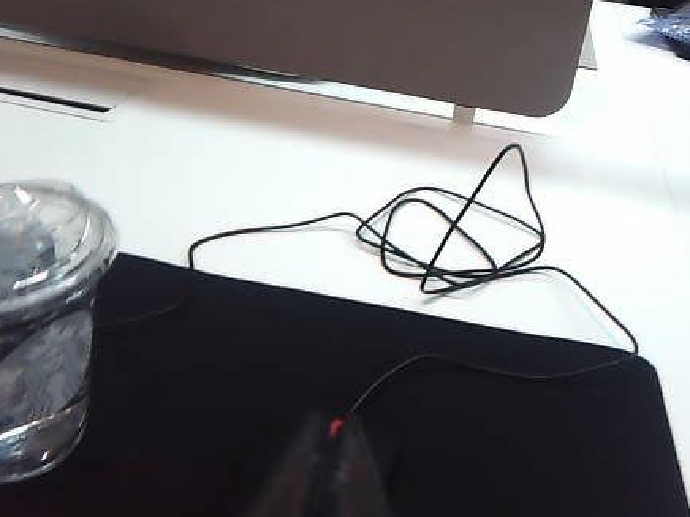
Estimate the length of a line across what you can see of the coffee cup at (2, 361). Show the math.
Actual size ≈ 12.8 cm
Opposite edges: (2, 182), (2, 484)
Size in pixels = 484 − 182 = 302 px
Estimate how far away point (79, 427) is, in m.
0.33
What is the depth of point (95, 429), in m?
0.34
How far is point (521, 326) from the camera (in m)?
0.46
